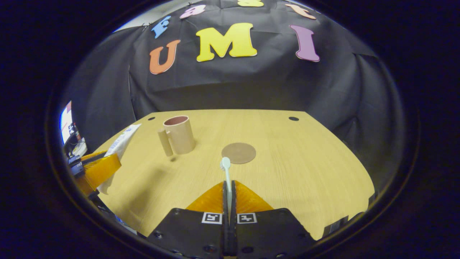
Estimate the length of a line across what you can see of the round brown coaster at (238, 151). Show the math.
Physical span ≈ 9.1 cm
Edges: (221, 153), (255, 153)
Span in the image = 255 - 221 = 34 px
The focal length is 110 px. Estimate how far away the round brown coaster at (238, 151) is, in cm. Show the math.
Distance from the camera = focal length · physical span / span in the image = 110 · 9.1 / 34 = 29.4 cm
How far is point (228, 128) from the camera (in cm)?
44.5
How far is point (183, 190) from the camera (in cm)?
19.1
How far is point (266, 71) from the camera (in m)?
0.511
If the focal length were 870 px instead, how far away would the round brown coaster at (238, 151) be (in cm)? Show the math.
Distance from the camera = focal length · physical span / span in the image = 870 · 9.1 / 34 = 232.9 cm
